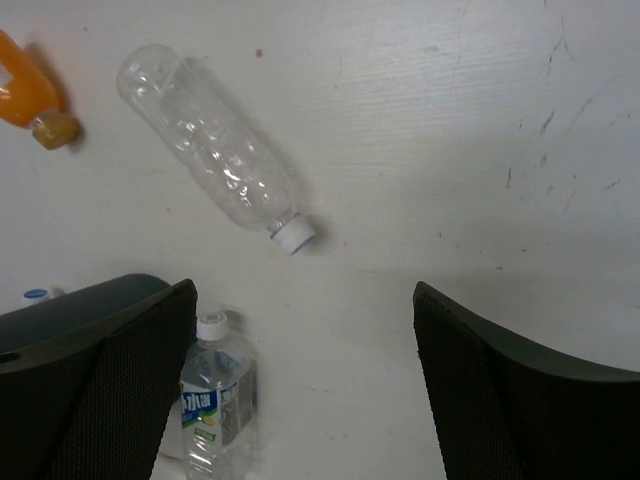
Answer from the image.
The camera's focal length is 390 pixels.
Q: Is the orange bottle at (30, 92) still farther away than 7 in along the line the tool tip is pointing? Reply YES or NO.
A: YES
Q: In order to align with the white-blue labelled bottle at (213, 405), should the arm translate left or right? Use a full sentence.
A: To line up with the white-blue labelled bottle at (213, 405), the gripper must shift left.
Q: To grab the orange bottle at (30, 92), do I steer left or right? Tell me briefly.
A: The orange bottle at (30, 92) lies to the gripper's left.
Q: How far is the white-blue labelled bottle at (213, 405) in front of your fingers, counting only the gripper's forward direction? In inches, please. Use a full sentence.
A: The approach depth from the fingertips to the white-blue labelled bottle at (213, 405) is about 1.4 in.
